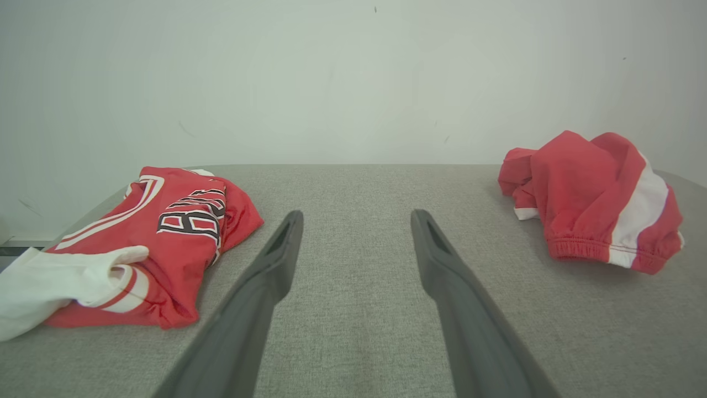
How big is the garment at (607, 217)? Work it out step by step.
Real size ≈ 14.8 cm
Endpoints: (545, 145), (655, 273)
Size in pixels = √((655 − 545)² + (273 − 145)²) = 169 px
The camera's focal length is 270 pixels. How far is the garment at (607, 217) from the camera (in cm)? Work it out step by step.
Depth = focal length × real size / size in pixels = 270 × 14.8 / 169 = 23.6 cm
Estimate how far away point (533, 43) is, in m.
0.552
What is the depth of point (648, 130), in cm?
66.3
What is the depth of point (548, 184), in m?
0.279
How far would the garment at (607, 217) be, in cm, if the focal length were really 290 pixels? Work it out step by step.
Depth = focal length × real size / size in pixels = 290 × 14.8 / 169 = 25.4 cm
